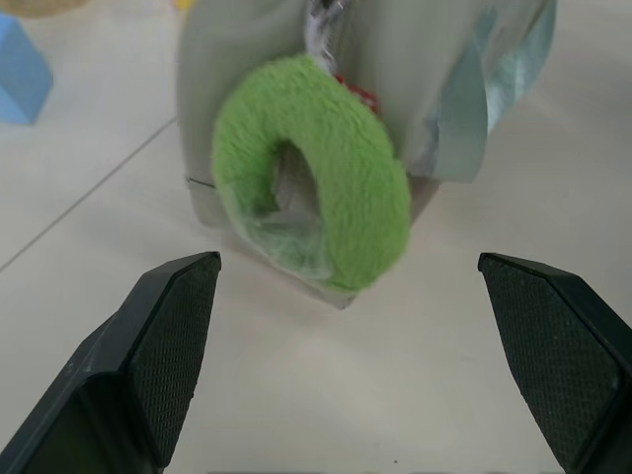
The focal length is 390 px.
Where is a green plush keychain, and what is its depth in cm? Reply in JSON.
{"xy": [290, 101], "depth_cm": 9.7}
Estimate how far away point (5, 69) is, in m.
0.25
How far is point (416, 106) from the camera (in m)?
0.11
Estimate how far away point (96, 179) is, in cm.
26.0
